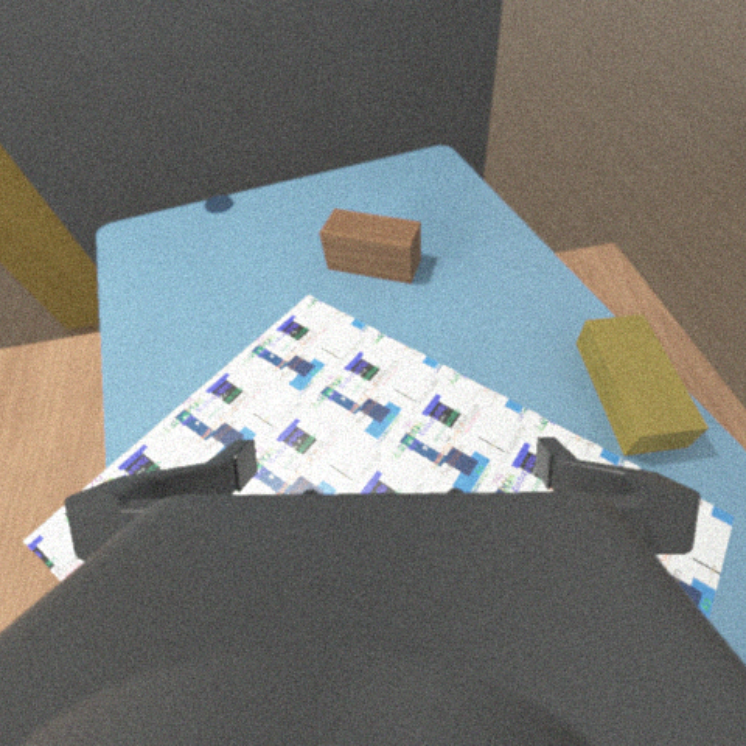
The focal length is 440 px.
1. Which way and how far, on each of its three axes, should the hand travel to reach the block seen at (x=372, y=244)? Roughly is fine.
The move is 27 mm to the left, 83 mm up and 177 mm forward.
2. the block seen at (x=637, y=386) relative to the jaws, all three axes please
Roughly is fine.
I'd say 131 mm to the right, 0 mm up and 95 mm forward.
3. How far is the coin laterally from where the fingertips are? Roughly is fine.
171 mm to the left to line up with the coin.
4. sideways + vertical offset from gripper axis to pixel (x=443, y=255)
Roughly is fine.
I'd say 25 mm to the right and 77 mm up.
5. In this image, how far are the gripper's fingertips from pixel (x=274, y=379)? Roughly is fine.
Distance is 154 mm.
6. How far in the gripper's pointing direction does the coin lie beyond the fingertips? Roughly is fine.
Roughly 267 mm.
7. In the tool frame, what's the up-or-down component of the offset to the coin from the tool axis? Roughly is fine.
123 mm up in the tool frame.
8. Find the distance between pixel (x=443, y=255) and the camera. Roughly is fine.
I'd say 351 mm.
